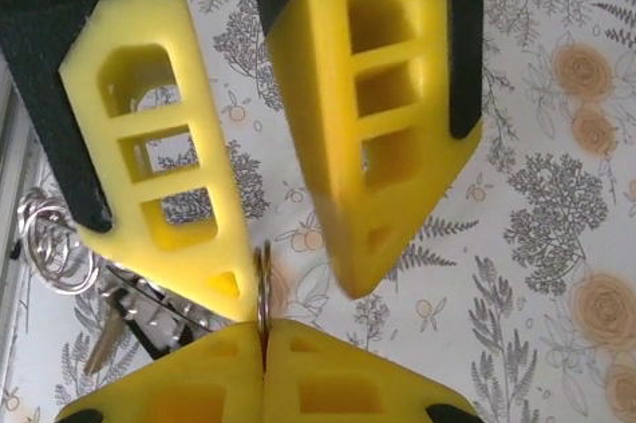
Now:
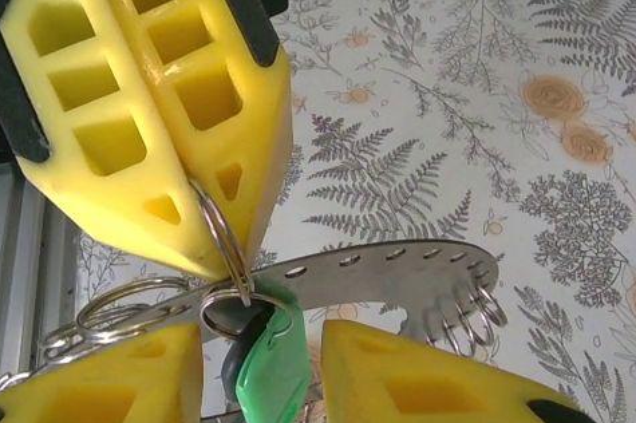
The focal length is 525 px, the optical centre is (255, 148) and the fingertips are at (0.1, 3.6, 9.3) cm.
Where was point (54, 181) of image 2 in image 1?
[113, 253]
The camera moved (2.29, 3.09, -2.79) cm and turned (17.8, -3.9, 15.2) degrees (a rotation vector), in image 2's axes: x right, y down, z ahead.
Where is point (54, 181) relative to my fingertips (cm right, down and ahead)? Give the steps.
Match in image 1: (113, 253)
Lens distortion: small
Corrected for the turn = (113, 253) rotated by (-17.8, 3.9, -15.2) degrees = (194, 470)
Disparity in y = 470 - 181 = 289 px
Pixels from centre = 470 - 148 = 322 px
Depth = (focal length * move down - pixels from centre * move ahead) / disparity = (525 * 3.09 - 322 * (-2.79)) / 289 = (1622.25 - (-898.38)) / 289 = 2520.63 / 289 = 8.7 cm
Right of the camera = (x - centre x) * depth / focal length = (54 - 255) * 8.7 / 525 = -3.3 cm
Down from the camera = (y - centre y) * depth / focal length = (181 - 148) * 8.7 / 525 = 0.5 cm
From the fingertips = (right, down, depth) - fingertips = (-3.3, 0.5, 8.7) - (0.1, 3.6, 9.3) = (-3.4, -3.1, -0.6) cm
Would the fingertips close on that exact spot? no
